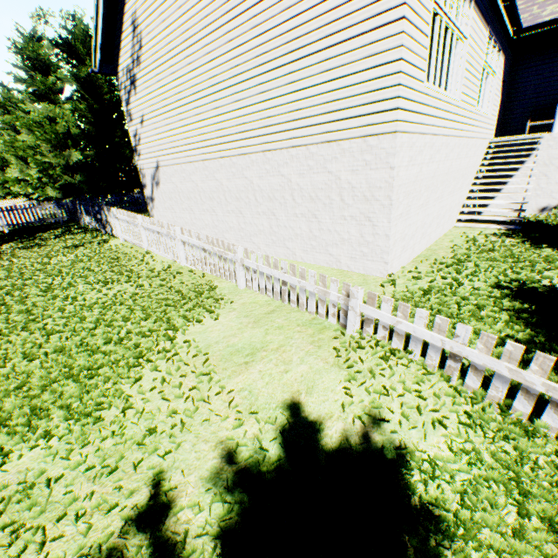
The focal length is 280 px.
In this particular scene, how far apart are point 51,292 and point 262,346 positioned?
5453mm

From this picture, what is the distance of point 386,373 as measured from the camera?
316 cm

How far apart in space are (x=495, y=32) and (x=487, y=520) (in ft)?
41.2

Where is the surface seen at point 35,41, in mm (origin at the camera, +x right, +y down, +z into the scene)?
(-18861, -18388, 21594)

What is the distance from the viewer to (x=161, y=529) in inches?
80.6

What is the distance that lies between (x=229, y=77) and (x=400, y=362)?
716 cm

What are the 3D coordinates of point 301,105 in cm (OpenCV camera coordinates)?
(45, -350, 565)

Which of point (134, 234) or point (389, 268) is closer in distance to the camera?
point (389, 268)

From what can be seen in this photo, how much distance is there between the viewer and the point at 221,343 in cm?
394

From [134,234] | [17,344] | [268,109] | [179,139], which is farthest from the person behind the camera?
[134,234]

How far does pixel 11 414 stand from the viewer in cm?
295

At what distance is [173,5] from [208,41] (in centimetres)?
164

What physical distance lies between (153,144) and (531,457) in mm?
11821

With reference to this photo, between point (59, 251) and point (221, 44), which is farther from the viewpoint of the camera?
point (59, 251)

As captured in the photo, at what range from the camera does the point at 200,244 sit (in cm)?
650

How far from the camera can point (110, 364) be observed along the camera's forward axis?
3.69 m

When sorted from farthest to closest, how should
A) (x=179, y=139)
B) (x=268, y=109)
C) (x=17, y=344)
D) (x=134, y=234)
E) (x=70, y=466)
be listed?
(x=134, y=234) → (x=179, y=139) → (x=268, y=109) → (x=17, y=344) → (x=70, y=466)

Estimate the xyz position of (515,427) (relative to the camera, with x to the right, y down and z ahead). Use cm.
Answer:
(223, 140, 263)

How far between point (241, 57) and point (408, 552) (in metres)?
8.29

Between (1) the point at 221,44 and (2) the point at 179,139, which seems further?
(2) the point at 179,139

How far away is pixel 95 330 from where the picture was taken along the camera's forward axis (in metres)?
4.51

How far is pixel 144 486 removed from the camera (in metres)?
2.33

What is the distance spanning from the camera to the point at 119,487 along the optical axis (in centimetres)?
231
